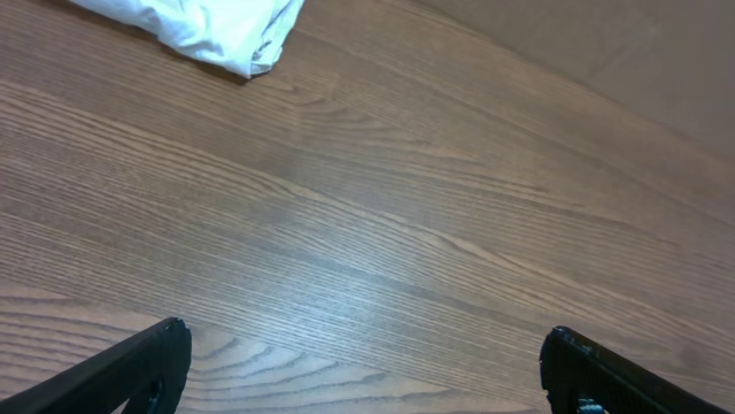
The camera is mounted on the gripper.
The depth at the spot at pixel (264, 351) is 328mm.
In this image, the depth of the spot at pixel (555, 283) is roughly 470mm.
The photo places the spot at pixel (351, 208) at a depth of 410mm.
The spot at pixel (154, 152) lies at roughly 358mm from the camera.
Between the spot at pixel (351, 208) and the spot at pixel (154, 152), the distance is 203mm.
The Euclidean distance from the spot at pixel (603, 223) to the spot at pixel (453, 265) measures 277mm.
